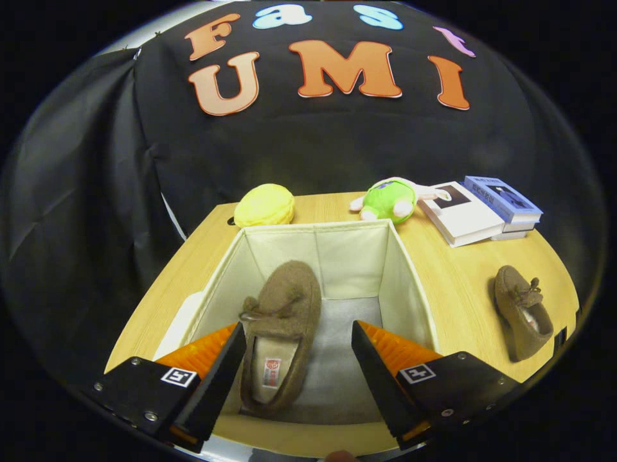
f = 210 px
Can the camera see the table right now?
yep
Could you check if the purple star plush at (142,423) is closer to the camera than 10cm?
not in the image
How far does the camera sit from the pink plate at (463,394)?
not found
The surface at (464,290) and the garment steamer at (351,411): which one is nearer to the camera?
not in this picture
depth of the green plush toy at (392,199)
45.1cm
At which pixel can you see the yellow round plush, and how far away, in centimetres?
(265,205), 51.4cm
